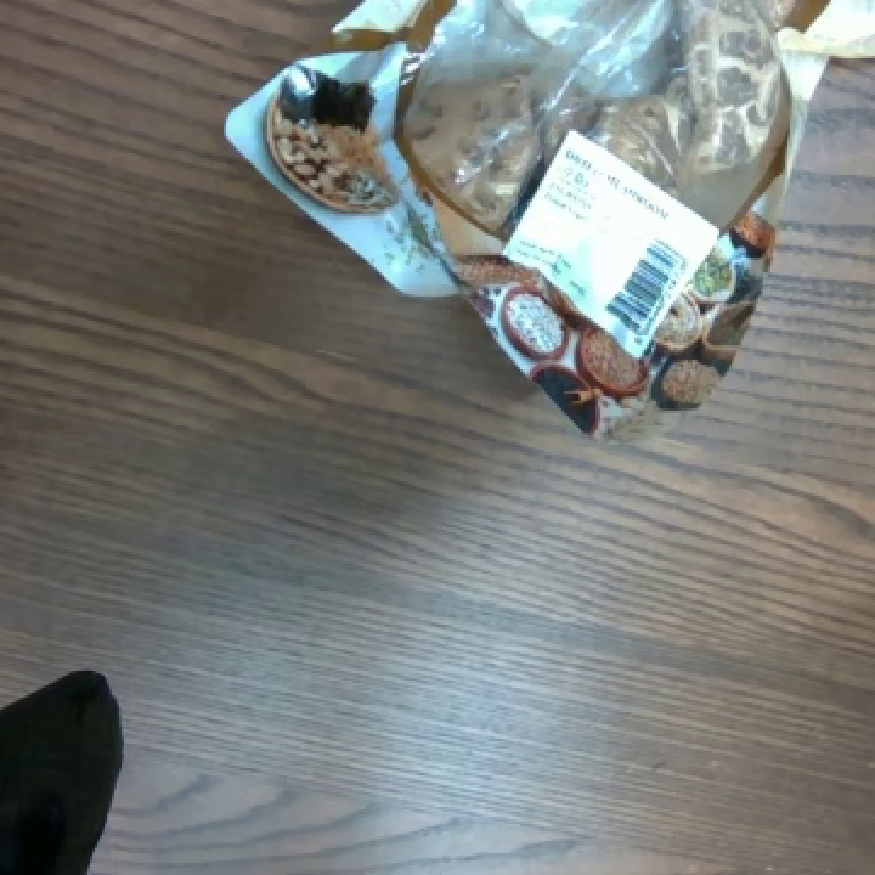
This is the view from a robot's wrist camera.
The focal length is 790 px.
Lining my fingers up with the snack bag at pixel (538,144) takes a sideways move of 0.4 centimetres to the right.
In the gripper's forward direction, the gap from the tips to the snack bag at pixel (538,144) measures 13.6 centimetres.
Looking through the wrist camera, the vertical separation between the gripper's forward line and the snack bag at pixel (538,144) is 5.2 centimetres up.
